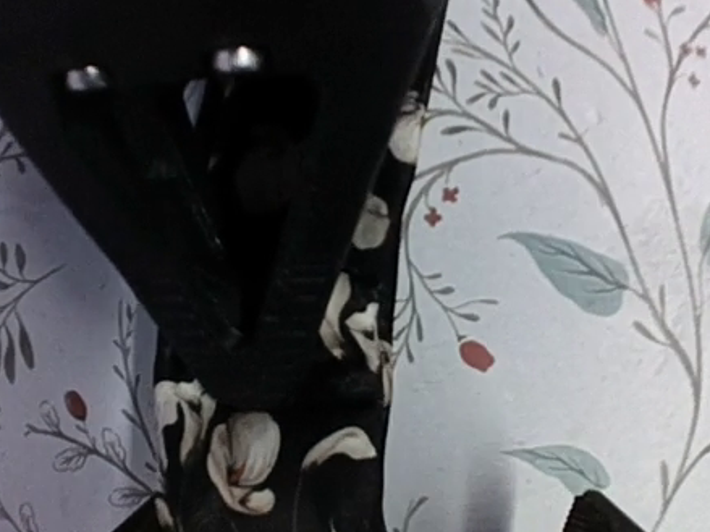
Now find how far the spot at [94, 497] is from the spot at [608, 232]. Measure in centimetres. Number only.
14.1
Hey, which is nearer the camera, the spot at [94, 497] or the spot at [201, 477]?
spot at [201, 477]
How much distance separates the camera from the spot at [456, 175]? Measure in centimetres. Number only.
12.4
